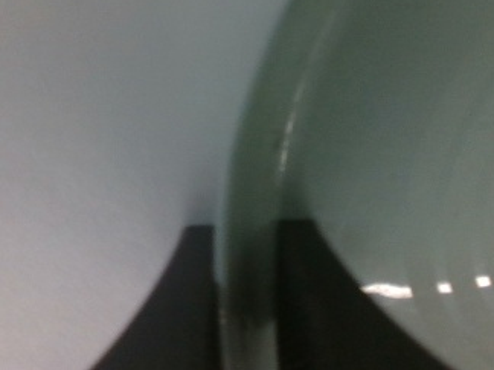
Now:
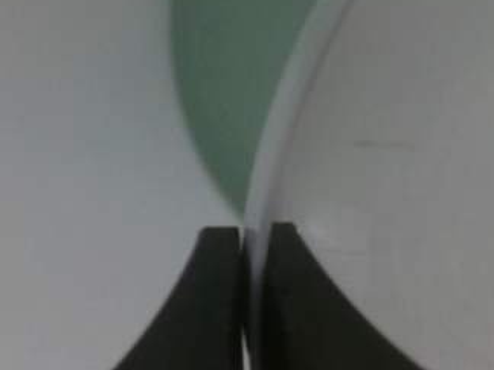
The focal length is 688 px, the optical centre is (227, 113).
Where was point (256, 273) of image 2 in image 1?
on the gripper
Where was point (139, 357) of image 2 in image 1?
on the gripper
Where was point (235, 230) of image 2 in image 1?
on the gripper
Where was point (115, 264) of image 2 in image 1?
out of view
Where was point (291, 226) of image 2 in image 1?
on the gripper
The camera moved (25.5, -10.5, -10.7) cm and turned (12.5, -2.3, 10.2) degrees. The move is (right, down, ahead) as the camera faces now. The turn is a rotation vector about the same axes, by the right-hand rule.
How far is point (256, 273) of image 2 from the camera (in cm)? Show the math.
In image 1: it moves with the camera, so can't triangulate
Estimated depth ~ 10.8 cm
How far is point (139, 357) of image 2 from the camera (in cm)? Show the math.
In image 1: it moves with the camera, so can't triangulate
Estimated depth ~ 7.7 cm
